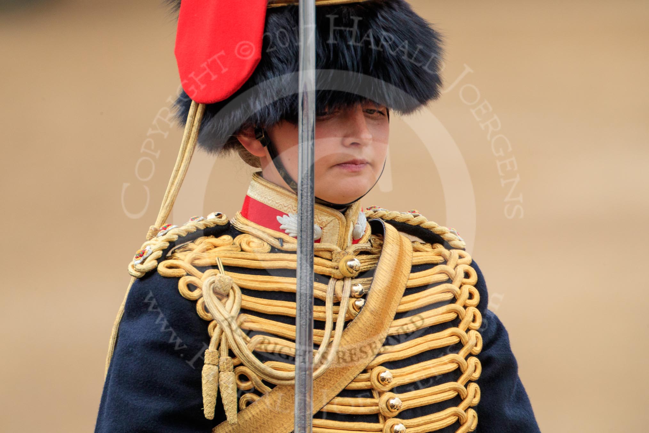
Pixel (275,64) is at a depth of 1.41 m.
The estimated depth of the black chin strap under lip at (291,181) from the camera is 1.44 m.
Along the camera's viewing axis, the gold tassel at (210,382) is 1.34 m out.
Measured from the camera, the gold shoulder cord at (166,204) is 1.46 m away.
